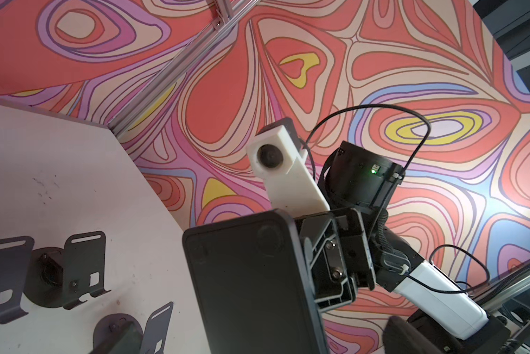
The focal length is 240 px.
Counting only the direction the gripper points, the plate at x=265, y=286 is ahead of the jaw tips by 1 in.
